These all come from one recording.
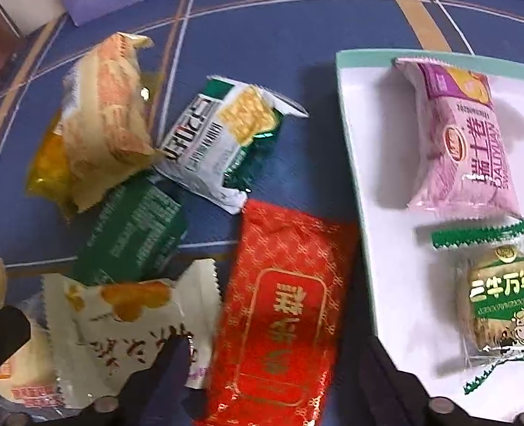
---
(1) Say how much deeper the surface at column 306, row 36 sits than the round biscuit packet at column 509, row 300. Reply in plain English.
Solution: The additional distance from the camera to the surface at column 306, row 36, beyond the round biscuit packet at column 509, row 300, is 0.113 m.
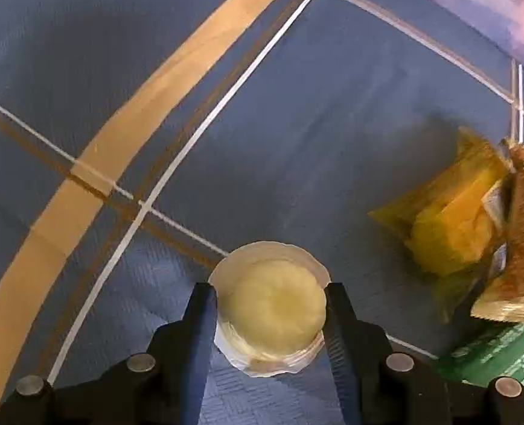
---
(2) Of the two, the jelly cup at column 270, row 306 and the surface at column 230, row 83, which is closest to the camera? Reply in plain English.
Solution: Of the jelly cup at column 270, row 306 and the surface at column 230, row 83, the shallower in depth is the jelly cup at column 270, row 306.
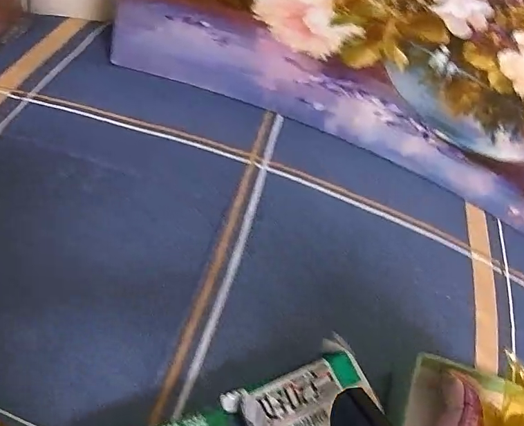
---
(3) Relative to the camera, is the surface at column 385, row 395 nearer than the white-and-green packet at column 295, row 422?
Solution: no
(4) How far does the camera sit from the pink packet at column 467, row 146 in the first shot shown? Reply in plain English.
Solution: The range from the camera to the pink packet at column 467, row 146 in the first shot shown is 0.130 m.
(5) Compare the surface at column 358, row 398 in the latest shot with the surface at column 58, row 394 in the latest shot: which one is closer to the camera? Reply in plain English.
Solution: The surface at column 358, row 398 in the latest shot and the surface at column 58, row 394 in the latest shot differ in depth, and the closer of them is the surface at column 358, row 398 in the latest shot.
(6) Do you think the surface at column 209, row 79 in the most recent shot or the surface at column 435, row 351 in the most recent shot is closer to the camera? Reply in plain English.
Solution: In the comparison between the surface at column 209, row 79 in the most recent shot and the surface at column 435, row 351 in the most recent shot, the closer to the camera is the surface at column 435, row 351 in the most recent shot.
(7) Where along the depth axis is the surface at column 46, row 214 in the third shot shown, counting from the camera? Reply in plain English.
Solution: Measured from the camera, the surface at column 46, row 214 in the third shot shown is 0.244 m away.
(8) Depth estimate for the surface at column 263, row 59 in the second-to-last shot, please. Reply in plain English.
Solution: Seen from the camera, the surface at column 263, row 59 in the second-to-last shot lies at a depth of 0.216 m.
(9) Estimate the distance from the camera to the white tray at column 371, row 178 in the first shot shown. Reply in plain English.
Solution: The distance between the lens and the white tray at column 371, row 178 in the first shot shown is 0.166 m.
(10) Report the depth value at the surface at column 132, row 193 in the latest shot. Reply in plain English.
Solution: Along the camera's viewing axis, the surface at column 132, row 193 in the latest shot is 0.273 m out.
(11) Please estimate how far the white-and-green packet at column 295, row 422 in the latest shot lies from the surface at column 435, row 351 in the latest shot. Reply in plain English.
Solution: The vector from the white-and-green packet at column 295, row 422 in the latest shot to the surface at column 435, row 351 in the latest shot has a length of 0.132 m.
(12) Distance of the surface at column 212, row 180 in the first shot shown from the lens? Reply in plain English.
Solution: Measured from the camera, the surface at column 212, row 180 in the first shot shown is 0.158 m away.
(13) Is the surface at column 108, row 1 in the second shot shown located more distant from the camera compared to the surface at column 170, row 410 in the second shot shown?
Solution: yes
